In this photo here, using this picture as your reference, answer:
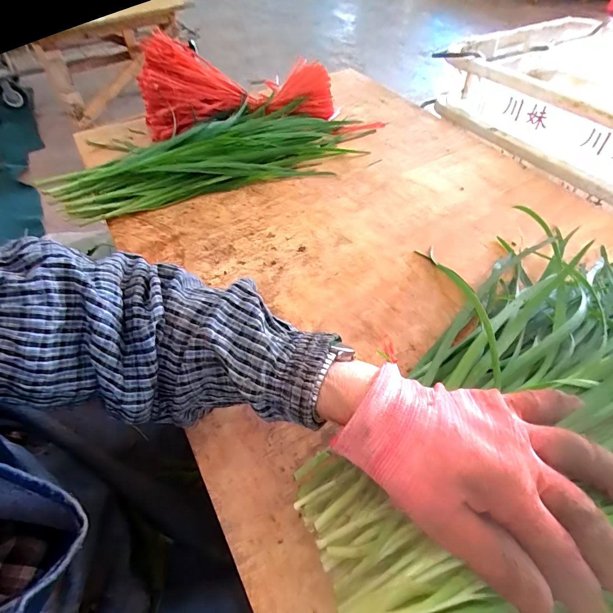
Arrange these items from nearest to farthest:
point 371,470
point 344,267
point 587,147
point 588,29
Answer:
1. point 371,470
2. point 344,267
3. point 587,147
4. point 588,29

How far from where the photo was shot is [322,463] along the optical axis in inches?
9.96

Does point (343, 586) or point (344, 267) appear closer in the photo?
point (343, 586)

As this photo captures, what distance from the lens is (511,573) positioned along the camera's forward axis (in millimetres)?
165

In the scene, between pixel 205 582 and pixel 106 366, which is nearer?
pixel 106 366

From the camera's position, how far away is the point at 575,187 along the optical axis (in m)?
0.621

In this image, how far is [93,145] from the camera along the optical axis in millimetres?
581

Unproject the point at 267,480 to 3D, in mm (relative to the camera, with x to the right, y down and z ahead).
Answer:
(-31, 141, 284)

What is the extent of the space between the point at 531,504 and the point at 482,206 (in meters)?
0.427

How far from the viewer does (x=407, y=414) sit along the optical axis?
0.647 ft

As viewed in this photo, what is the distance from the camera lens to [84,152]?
1.923 ft

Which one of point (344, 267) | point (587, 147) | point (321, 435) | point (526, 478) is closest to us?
point (526, 478)

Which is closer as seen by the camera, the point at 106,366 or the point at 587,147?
the point at 106,366

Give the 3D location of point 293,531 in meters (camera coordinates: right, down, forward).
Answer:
(-0.010, 0.168, 0.262)

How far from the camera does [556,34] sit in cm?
83.6

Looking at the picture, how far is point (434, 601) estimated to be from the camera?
16.8 centimetres

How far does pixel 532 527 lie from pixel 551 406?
80mm

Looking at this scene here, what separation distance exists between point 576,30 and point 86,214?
1140mm

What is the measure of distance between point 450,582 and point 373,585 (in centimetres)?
3.8

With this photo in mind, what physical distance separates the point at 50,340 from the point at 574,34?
120.7 centimetres

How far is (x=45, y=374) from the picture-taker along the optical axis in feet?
0.672

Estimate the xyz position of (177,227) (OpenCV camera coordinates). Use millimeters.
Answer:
(-171, -104, 465)

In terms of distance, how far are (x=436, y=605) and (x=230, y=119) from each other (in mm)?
601
